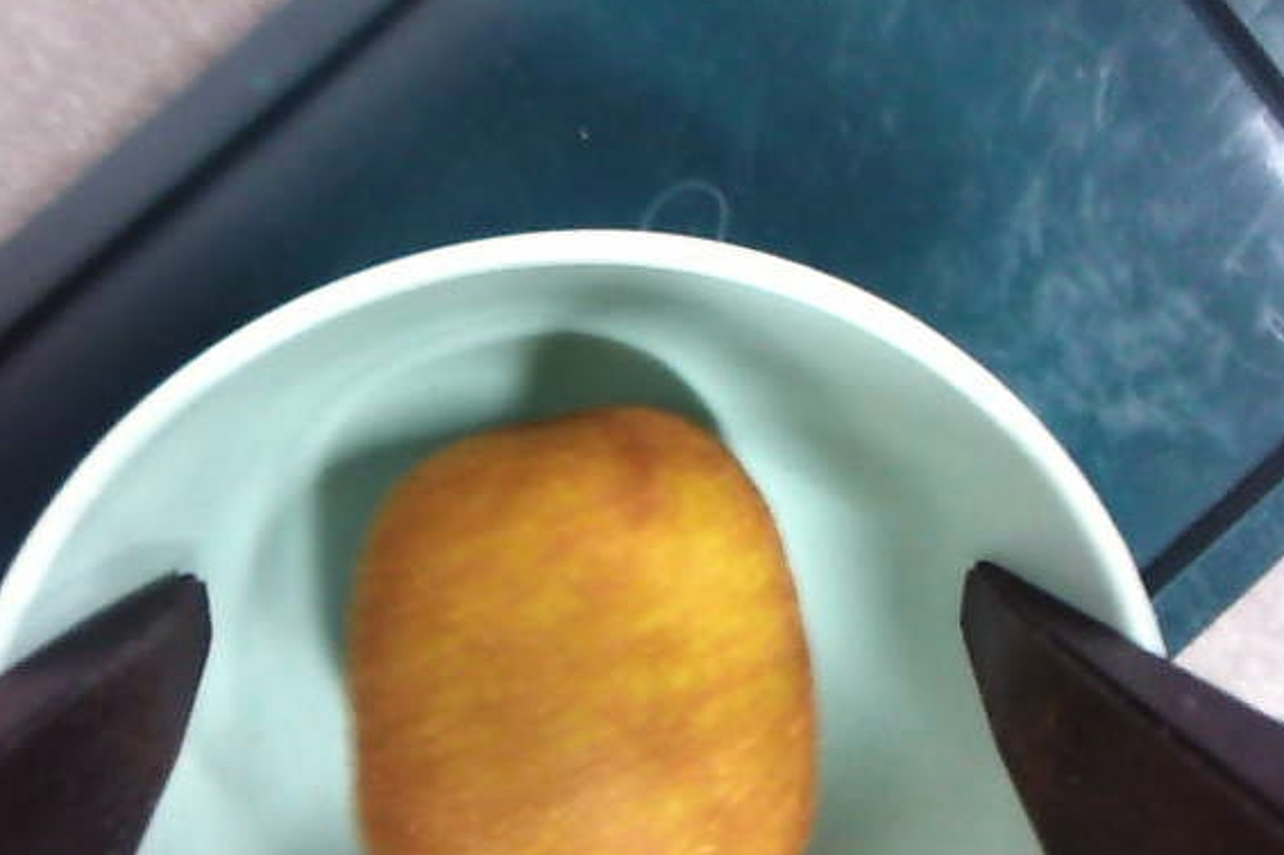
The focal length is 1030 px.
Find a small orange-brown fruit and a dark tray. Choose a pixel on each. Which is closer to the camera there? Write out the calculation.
Small orange-brown fruit: at (581, 665), depth: about 11.2 cm
Dark tray: at (960, 55), depth: about 16.2 cm
Compare the depths: 11.2 < 16.2
Closer to the camera: small orange-brown fruit
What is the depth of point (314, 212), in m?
0.157
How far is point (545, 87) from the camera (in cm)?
15.9
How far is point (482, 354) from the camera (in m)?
0.147
